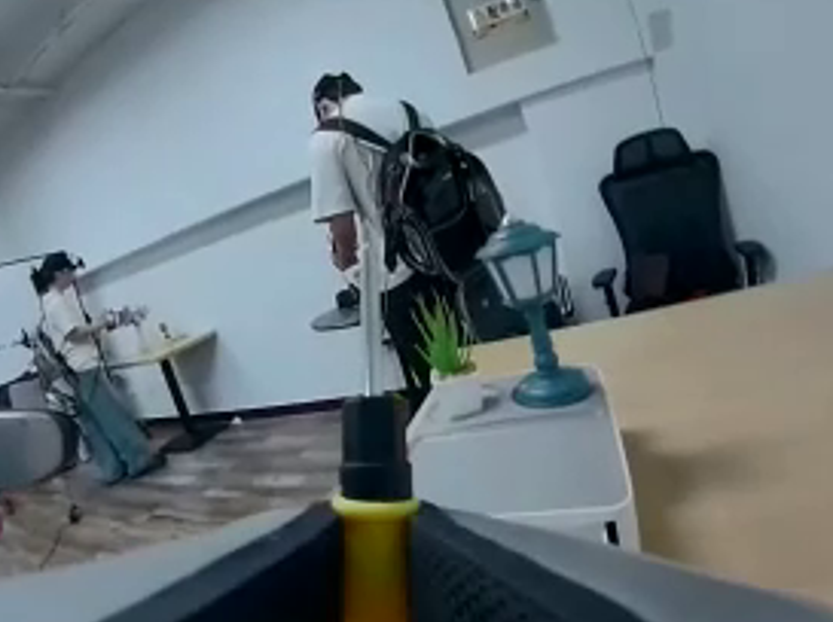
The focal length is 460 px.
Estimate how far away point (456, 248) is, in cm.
124.5
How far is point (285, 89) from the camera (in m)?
2.511
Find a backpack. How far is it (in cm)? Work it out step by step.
Location: (440, 205)
Edges: (380, 204), (477, 160)
Apparent size = √((477 − 380)² + (204 − 160)²) = 107 px
Real size ≈ 30.1 cm
Distance from the camera = focal length × real size ÷ apparent size = 460 × 30.1 ÷ 107 = 129.4 cm
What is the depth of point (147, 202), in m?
3.094
